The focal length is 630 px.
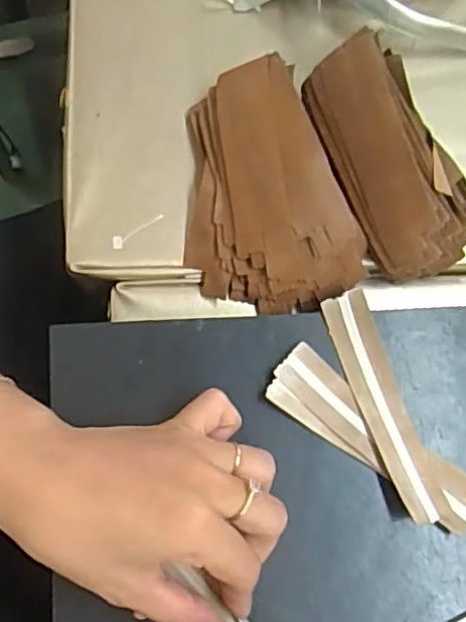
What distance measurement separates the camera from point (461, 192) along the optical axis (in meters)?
0.35

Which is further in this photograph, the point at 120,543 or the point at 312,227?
the point at 312,227

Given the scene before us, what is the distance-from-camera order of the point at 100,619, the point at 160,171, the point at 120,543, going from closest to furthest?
the point at 120,543
the point at 100,619
the point at 160,171

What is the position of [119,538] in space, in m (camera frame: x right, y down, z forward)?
(-0.045, 0.090, 0.247)

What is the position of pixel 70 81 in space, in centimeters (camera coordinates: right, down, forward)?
(-10.2, -14.4, 39.6)

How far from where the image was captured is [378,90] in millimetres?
340

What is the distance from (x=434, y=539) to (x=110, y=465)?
170 mm

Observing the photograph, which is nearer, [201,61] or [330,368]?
[330,368]

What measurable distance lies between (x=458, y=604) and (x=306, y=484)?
3.65 inches

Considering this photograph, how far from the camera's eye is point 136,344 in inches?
13.19

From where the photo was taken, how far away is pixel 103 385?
1.076ft

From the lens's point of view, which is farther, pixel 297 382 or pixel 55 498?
pixel 297 382

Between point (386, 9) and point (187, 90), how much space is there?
12.9cm

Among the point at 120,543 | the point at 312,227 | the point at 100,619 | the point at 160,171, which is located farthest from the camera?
the point at 160,171

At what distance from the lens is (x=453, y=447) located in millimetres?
329

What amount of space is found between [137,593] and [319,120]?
0.27m

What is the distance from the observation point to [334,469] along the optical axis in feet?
1.05

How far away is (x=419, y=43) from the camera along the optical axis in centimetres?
40.9

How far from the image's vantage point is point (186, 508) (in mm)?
248

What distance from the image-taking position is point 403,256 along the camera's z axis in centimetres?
35.3

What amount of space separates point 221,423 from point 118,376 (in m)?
0.07

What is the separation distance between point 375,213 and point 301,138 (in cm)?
5.8

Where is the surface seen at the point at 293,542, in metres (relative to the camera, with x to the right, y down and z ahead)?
(0.030, 0.114, 0.309)
